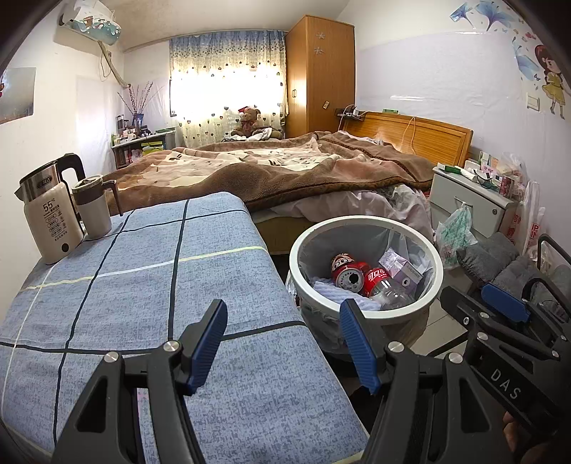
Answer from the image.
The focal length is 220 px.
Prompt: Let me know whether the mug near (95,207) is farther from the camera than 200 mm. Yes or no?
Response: Yes

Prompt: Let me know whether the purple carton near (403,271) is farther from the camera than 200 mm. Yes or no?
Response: Yes

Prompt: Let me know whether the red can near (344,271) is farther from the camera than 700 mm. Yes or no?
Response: No

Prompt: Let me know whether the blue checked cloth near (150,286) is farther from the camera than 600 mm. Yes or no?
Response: No

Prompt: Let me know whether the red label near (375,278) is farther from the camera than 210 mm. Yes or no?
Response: Yes

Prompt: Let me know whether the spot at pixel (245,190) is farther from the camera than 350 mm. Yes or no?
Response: Yes

